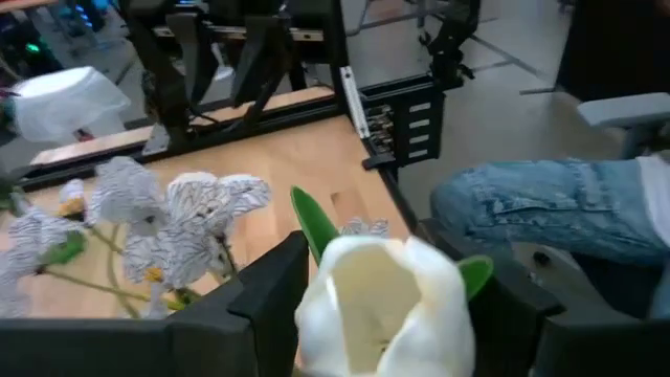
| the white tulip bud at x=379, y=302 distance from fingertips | 4cm |
